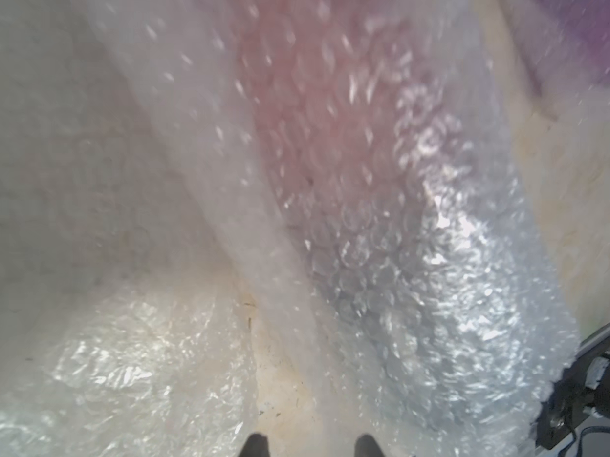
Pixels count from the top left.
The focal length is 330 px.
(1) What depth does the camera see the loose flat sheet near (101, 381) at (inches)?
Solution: 5.6 inches
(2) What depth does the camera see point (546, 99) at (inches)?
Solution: 11.2 inches
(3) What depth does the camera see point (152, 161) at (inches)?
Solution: 5.7 inches
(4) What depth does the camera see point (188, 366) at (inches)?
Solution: 6.3 inches
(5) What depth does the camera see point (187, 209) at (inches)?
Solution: 6.0 inches
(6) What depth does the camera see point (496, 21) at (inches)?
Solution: 9.5 inches
